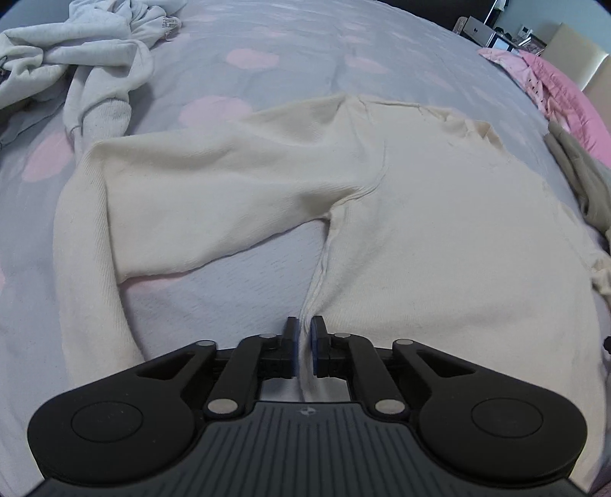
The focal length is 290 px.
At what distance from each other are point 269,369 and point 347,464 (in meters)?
0.057

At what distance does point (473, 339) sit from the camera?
179mm

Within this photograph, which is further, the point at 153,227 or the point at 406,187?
the point at 406,187

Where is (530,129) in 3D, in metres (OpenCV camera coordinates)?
(0.562, -0.317, 0.501)

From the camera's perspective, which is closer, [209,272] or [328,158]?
[209,272]

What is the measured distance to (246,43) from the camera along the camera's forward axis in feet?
1.144

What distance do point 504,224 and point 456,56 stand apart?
77.7 cm

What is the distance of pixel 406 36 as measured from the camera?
0.606 m

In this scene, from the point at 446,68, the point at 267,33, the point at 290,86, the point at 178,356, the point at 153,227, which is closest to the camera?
the point at 178,356

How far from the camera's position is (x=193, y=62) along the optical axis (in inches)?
11.51

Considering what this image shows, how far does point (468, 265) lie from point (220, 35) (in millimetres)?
495

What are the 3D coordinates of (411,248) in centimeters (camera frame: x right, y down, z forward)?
(7.7, -0.4, 20.2)

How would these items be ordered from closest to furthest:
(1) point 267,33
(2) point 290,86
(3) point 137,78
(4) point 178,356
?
1. (4) point 178,356
2. (3) point 137,78
3. (2) point 290,86
4. (1) point 267,33

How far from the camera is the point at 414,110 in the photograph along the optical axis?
313mm

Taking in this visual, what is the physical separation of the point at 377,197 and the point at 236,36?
15.43 inches

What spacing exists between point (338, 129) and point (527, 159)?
41.0cm

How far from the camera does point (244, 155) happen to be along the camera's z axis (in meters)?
0.200

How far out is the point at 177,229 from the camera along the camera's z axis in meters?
0.168

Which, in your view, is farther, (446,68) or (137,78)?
(446,68)

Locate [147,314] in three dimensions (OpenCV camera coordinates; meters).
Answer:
(-0.097, 0.036, 0.150)

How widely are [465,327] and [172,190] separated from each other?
23.1 centimetres

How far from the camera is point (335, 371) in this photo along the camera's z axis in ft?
0.329

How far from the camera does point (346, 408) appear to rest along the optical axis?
6.0 cm
